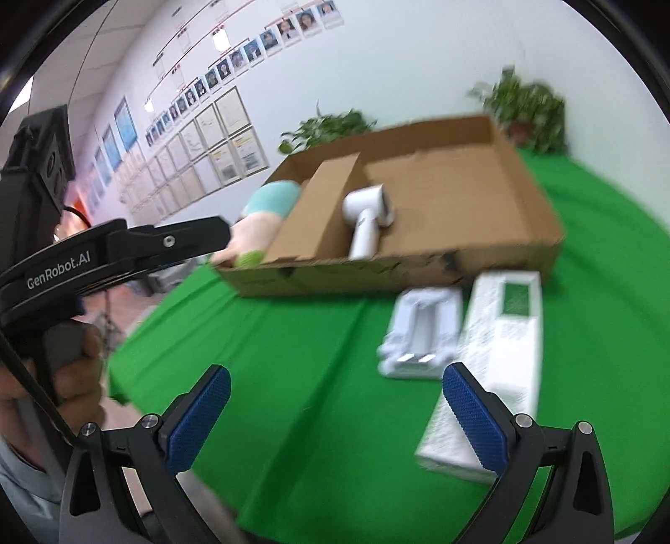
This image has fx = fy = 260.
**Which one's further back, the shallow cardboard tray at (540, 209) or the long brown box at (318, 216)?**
The long brown box

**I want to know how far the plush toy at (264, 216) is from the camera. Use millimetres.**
375 millimetres

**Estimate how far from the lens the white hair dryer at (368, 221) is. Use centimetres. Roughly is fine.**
33 centimetres

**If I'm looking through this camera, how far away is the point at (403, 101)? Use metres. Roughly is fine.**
1.02 metres

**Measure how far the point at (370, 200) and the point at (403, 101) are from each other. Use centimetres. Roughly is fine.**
111 centimetres

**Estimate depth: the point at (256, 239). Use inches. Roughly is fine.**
14 inches

